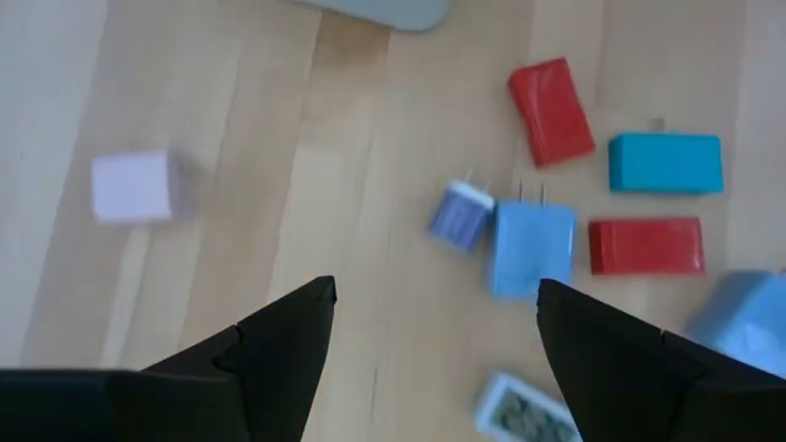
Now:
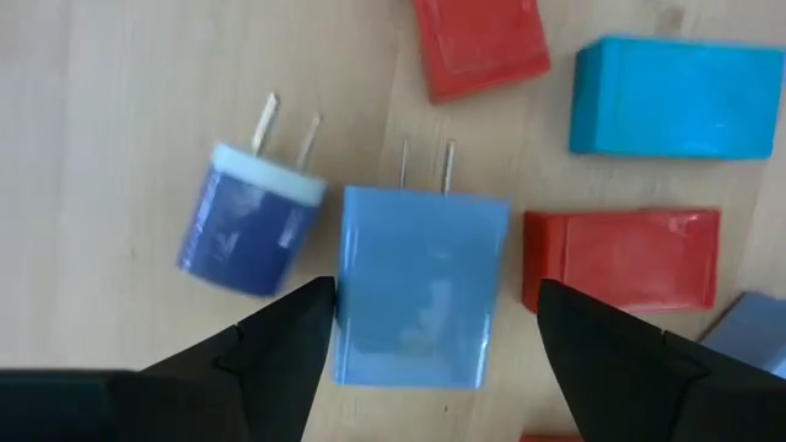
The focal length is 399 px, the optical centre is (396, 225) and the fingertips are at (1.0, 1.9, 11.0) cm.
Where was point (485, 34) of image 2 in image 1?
[561, 133]
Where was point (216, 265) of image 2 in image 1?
[452, 233]
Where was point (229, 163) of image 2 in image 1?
[457, 187]
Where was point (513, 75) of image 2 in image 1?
[577, 153]
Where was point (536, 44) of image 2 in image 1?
[586, 137]
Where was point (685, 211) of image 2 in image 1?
[679, 219]
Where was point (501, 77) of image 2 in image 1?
[571, 155]
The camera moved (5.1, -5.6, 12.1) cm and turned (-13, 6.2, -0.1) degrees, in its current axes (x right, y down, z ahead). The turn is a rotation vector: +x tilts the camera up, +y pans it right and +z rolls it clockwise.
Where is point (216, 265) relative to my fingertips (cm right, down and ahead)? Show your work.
Match in image 1: (452, 233)
Lens distortion: small
Corrected for the turn = (452, 233) rotated by (13, -6.2, 0.1) degrees = (409, 142)
Disparity in x = 409 - 216 = 193 px
Pixels from centre = 409 - 396 = 13 px
Depth = (focal length * move right - pixels from centre * move ahead) / disparity = (399 * 5.1 - 13 * 12.1) / 193 = (2034.9 - 157.3) / 193 = 1877.6 / 193 = 9.7 cm
Right of the camera = (x - centre x) * depth / focal length = (216 - 396) * 9.7 / 399 = -4.4 cm
Down from the camera = (y - centre y) * depth / focal length = (265 - 225) * 9.7 / 399 = 1.0 cm
From the fingertips = (right, down, depth) - fingertips = (-4.4, 1.0, 9.7) - (1.0, 1.9, 11.0) = (-5.4, -0.9, -1.3) cm
If I closed now, would that point be between the fingertips? no
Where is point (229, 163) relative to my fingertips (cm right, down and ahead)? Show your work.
Match in image 1: (457, 187)
Lens distortion: small
Corrected for the turn = (457, 187) rotated by (13, -6.2, 0.1) degrees = (415, 93)
Disparity in x = 415 - 229 = 186 px
Pixels from centre = 415 - 396 = 19 px
Depth = (focal length * move right - pixels from centre * move ahead) / disparity = (399 * 5.1 - 19 * 12.1) / 186 = (2034.9 - 229.9) / 186 = 1805 / 186 = 9.7 cm
Right of the camera = (x - centre x) * depth / focal length = (229 - 396) * 9.7 / 399 = -4.1 cm
Down from the camera = (y - centre y) * depth / focal length = (163 - 225) * 9.7 / 399 = -1.5 cm
From the fingertips = (right, down, depth) - fingertips = (-4.1, -1.5, 9.7) - (1.0, 1.9, 11.0) = (-5.1, -3.4, -1.3) cm
If I closed now, would that point be between the fingertips? no
